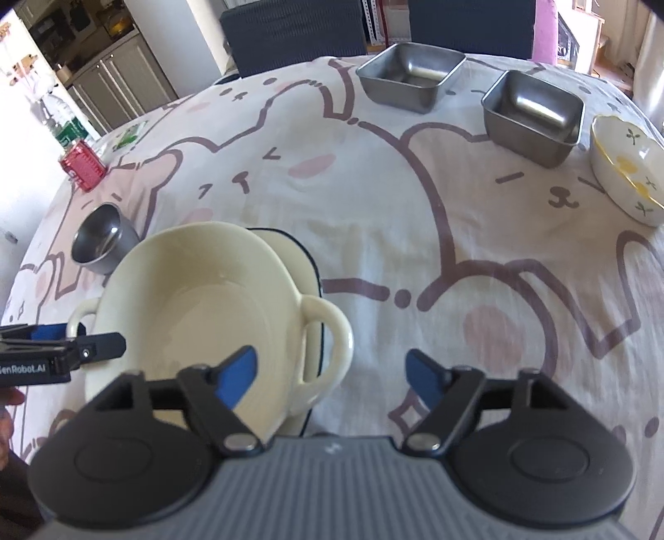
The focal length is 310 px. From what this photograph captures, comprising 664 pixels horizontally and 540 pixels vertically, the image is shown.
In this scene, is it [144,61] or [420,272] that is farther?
[144,61]

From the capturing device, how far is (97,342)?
0.156m

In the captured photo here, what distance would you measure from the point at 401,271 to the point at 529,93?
0.984 feet

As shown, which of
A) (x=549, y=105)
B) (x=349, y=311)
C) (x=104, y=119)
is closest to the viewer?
(x=349, y=311)

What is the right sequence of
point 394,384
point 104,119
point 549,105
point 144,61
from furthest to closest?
point 104,119 > point 144,61 > point 549,105 > point 394,384

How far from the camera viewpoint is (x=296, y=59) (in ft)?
2.298

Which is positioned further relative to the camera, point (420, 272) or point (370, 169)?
point (370, 169)

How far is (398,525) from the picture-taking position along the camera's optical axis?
38 millimetres

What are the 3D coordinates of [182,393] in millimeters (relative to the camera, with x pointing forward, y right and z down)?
(74, -41, 30)

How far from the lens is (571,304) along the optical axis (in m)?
0.188

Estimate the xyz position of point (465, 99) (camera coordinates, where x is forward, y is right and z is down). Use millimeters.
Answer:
(319, 170, -234)

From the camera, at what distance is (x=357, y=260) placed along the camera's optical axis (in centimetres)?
24.0

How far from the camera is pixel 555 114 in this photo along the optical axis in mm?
262

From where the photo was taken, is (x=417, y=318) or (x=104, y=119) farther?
(x=104, y=119)

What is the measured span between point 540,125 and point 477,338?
287 mm

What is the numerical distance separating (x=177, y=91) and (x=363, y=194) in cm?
225.0

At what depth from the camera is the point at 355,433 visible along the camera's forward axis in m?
0.183

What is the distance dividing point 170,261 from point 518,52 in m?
1.055

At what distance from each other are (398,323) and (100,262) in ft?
0.967

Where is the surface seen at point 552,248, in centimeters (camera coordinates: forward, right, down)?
(21.1, 18.6, -2.9)

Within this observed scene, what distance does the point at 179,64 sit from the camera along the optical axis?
151.2 centimetres

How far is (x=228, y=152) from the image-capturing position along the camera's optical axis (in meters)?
0.345

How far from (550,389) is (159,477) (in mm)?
100
